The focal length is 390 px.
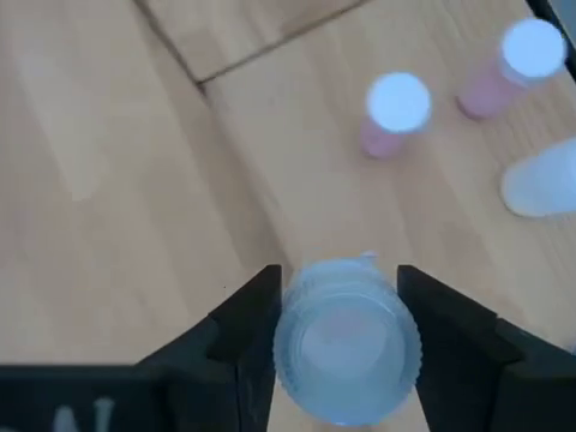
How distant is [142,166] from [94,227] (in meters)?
0.056

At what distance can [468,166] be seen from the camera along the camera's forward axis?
220 millimetres

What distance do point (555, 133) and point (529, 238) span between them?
0.062m

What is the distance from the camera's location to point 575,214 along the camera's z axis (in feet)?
0.693

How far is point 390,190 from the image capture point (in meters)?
0.223

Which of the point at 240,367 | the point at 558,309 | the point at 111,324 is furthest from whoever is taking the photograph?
the point at 111,324

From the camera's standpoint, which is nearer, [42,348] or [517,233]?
[517,233]

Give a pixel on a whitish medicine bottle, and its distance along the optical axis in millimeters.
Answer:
(346, 342), 85 millimeters

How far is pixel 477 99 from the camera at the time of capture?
20.4 cm

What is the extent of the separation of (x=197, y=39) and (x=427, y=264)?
0.750 feet

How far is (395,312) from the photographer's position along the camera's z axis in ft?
0.274

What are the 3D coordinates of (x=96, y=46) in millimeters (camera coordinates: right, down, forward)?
(-145, -129, 296)

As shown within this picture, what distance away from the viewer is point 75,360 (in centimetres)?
27.9

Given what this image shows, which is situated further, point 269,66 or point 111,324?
point 111,324

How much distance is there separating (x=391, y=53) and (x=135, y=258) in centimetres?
22.0

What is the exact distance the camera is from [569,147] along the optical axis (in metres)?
0.164

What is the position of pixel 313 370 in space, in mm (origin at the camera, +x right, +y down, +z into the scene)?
(6, 34, 85)

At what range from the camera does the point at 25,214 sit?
290 millimetres
